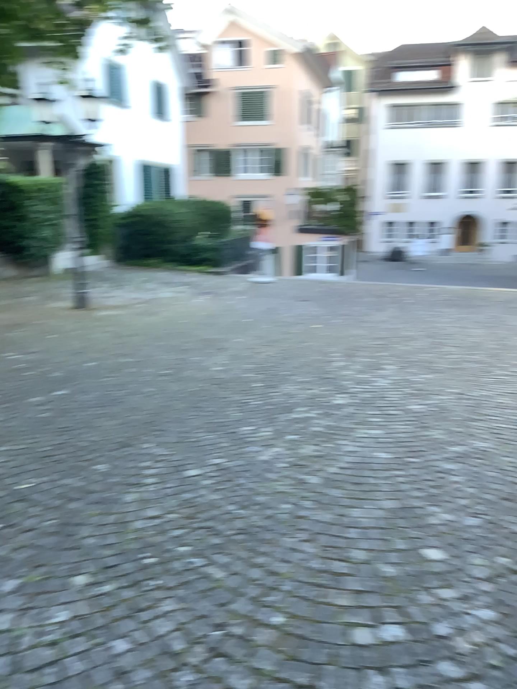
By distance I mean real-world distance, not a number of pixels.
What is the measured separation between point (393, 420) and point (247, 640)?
2770 millimetres

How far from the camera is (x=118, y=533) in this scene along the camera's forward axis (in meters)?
2.63

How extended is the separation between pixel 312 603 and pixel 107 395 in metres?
3.15

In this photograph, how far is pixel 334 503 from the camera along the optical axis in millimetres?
2982

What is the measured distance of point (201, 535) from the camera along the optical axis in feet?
8.57

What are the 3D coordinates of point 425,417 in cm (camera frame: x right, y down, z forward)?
(132, 63, 453)

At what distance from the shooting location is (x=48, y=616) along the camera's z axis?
6.73 ft

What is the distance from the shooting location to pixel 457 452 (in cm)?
379

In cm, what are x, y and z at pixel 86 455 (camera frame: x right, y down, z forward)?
(-107, 73, 359)

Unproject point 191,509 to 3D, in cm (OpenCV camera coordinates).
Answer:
(-33, 86, 288)

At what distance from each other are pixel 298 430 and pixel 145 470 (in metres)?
1.24

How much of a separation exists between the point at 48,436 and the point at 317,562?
2254mm

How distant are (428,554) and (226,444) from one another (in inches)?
65.3

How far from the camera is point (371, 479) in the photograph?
10.8 feet

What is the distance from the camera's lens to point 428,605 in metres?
2.14

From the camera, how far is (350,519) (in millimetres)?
2809

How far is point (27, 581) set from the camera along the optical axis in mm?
2260

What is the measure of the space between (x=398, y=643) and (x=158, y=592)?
0.89 meters
